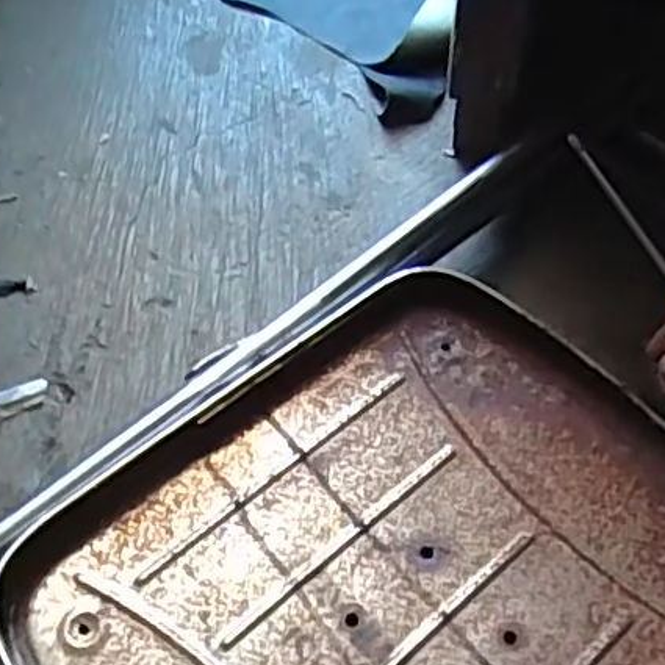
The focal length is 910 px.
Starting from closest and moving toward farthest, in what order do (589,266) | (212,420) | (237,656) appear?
1. (237,656)
2. (212,420)
3. (589,266)

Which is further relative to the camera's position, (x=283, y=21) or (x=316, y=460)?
(x=283, y=21)

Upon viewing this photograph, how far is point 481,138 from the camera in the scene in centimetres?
73.9

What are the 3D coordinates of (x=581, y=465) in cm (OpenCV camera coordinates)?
(15.6, 8.3, 57.1)

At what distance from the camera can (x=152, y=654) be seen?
0.493 m

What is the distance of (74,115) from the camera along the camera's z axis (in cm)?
77.4

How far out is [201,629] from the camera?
50.1 centimetres

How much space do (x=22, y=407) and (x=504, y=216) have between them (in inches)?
15.12

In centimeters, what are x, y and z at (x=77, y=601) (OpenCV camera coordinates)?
(-14.3, 15.1, 50.6)

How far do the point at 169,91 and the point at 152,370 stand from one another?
10.67 inches

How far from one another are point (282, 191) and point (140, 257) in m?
0.127

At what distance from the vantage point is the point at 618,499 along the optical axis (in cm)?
55.9

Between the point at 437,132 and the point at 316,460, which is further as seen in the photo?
the point at 437,132

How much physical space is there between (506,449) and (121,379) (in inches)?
11.13

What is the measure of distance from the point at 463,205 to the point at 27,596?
39.6 centimetres

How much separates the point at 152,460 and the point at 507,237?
0.323m

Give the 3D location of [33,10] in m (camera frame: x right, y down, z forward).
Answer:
(-0.278, -0.300, 0.837)

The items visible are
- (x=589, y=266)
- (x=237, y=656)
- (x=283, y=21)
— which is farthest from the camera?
(x=283, y=21)

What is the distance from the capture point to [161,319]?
2.244ft

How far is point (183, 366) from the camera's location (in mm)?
665

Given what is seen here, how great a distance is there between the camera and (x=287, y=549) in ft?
1.730

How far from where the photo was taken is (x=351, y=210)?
0.730 m
